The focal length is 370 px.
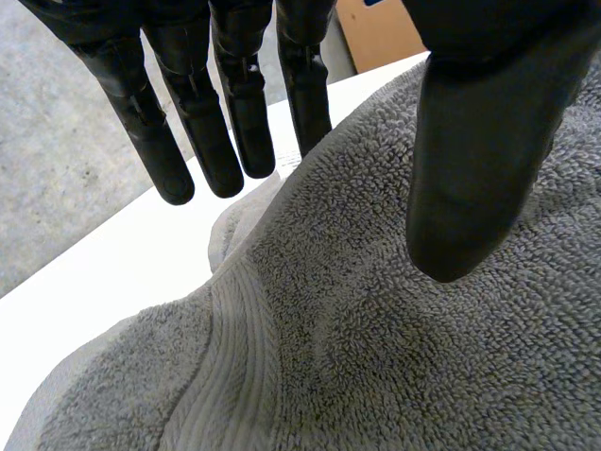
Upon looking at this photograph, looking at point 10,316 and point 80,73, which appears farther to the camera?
point 80,73

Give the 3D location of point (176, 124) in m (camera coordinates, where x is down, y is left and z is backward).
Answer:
(-0.199, 0.245, -0.731)

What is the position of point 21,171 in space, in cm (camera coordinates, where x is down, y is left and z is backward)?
(-7.6, 39.6, -52.3)

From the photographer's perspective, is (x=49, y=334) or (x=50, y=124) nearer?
(x=49, y=334)

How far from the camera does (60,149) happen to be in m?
0.564

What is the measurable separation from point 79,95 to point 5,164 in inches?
6.25

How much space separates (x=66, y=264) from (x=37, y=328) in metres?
0.142

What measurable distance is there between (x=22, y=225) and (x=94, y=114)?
209mm

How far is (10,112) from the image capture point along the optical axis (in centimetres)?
51.8

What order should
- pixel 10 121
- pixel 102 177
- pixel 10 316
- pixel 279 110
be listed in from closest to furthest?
pixel 10 316
pixel 10 121
pixel 102 177
pixel 279 110

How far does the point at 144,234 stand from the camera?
0.503 m

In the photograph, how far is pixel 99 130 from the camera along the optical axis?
613 millimetres

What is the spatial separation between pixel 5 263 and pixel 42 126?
0.206 meters

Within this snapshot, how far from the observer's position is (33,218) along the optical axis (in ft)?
1.744

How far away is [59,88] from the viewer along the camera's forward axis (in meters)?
0.568

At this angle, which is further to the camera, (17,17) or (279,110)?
(279,110)

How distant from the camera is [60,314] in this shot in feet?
1.295

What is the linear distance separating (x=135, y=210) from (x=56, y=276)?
0.516 feet

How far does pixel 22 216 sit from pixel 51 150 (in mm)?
106

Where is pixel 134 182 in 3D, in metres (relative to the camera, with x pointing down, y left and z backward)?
(-0.075, 0.293, -0.656)

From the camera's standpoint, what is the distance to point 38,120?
0.544 meters

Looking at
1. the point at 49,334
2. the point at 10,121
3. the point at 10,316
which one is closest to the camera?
the point at 49,334

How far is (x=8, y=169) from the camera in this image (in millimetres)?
512
